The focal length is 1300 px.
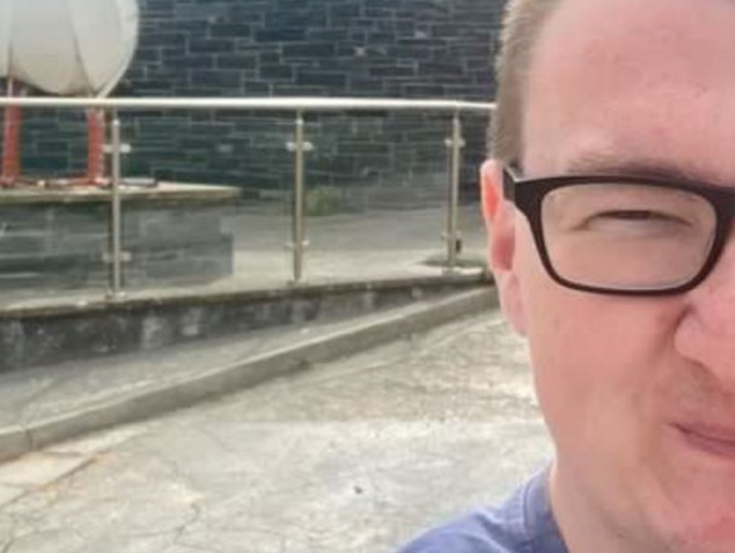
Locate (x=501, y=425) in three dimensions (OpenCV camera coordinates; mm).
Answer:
(555, 614, 5403)

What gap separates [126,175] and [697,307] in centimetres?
611

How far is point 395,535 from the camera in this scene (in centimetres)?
428

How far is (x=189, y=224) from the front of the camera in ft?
23.7

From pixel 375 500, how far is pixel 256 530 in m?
0.46

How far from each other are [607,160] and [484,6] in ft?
41.6

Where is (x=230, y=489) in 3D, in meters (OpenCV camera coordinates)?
(-0.51, 0.79, 4.84)

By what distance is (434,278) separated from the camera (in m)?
7.84

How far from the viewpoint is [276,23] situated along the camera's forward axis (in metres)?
13.4

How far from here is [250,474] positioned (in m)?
5.00

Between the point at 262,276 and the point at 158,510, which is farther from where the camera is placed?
the point at 262,276

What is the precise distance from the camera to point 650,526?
1137mm

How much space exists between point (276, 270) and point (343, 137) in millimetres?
893

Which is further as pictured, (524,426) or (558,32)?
(524,426)

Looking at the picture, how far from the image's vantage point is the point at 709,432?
110 centimetres

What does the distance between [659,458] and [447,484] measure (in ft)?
11.9

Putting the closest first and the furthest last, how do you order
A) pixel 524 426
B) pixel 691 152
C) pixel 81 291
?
1. pixel 691 152
2. pixel 524 426
3. pixel 81 291

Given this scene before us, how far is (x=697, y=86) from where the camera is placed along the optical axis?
3.61ft

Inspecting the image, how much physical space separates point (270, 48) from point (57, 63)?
629 cm

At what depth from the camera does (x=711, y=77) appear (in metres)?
1.10

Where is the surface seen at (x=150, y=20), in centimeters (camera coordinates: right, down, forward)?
(-232, -274, 1381)

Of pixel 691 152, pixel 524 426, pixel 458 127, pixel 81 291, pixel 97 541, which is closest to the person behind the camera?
pixel 691 152

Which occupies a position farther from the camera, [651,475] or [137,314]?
[137,314]
